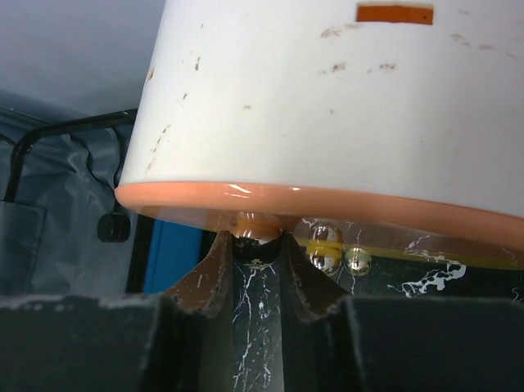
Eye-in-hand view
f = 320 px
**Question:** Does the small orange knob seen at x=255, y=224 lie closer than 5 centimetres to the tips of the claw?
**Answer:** Yes.

